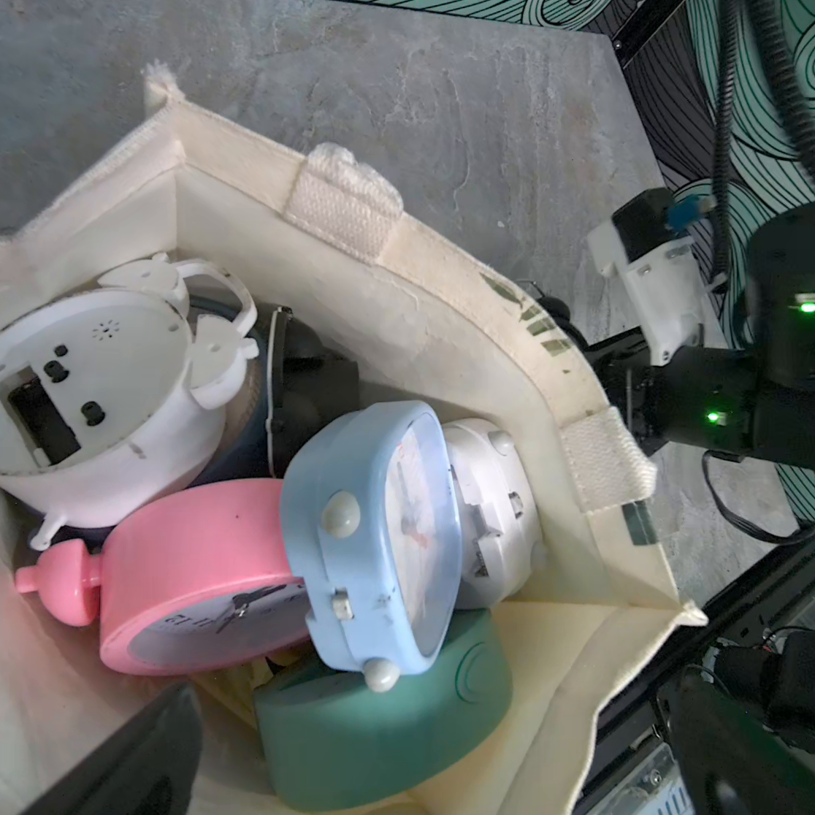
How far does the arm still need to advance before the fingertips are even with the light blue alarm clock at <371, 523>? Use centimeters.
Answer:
6.9 centimeters
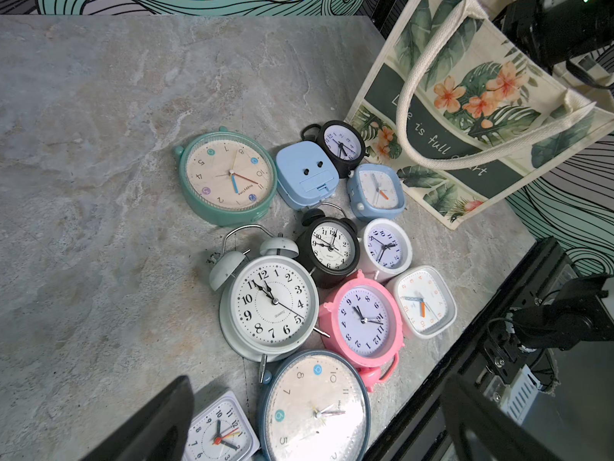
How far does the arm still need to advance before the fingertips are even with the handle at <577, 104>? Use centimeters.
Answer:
25.2 centimeters
